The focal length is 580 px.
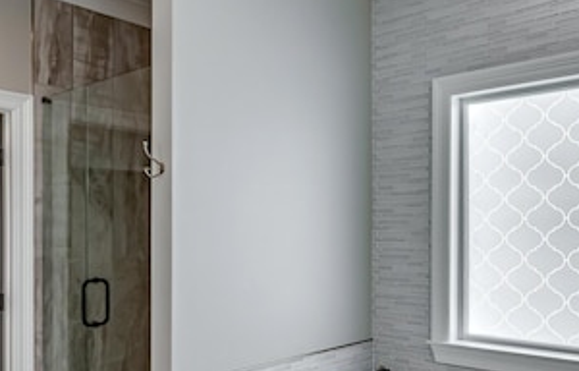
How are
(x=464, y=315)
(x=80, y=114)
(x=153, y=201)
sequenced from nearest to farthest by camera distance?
(x=153, y=201)
(x=464, y=315)
(x=80, y=114)

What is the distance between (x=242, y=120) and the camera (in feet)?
7.16

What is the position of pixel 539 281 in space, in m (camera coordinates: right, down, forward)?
(1.01, 0.39, 2.22)

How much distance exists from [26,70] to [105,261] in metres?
0.96

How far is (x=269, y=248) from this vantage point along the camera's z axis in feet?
7.34

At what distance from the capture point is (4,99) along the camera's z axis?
2.86 meters

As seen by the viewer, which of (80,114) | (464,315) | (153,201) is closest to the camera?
(153,201)

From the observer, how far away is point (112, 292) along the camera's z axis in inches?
110

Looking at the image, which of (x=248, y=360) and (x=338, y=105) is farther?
(x=338, y=105)

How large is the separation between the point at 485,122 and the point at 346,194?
671mm

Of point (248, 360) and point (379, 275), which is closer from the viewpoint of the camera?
point (248, 360)

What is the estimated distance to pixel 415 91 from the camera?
2603mm

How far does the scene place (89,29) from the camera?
3.20 meters

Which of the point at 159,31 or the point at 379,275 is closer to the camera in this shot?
the point at 159,31

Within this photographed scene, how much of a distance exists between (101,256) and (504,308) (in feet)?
6.08

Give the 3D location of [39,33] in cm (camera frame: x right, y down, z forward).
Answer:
(-116, -69, 300)

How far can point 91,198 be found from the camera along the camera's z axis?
2.87m

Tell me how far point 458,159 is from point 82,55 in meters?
1.96

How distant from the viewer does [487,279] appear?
2.37 metres

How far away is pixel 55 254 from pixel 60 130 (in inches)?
23.3

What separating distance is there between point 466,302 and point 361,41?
4.18 feet

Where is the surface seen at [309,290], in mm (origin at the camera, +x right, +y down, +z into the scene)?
(91, 443, 2382)

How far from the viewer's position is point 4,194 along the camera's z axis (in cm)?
289
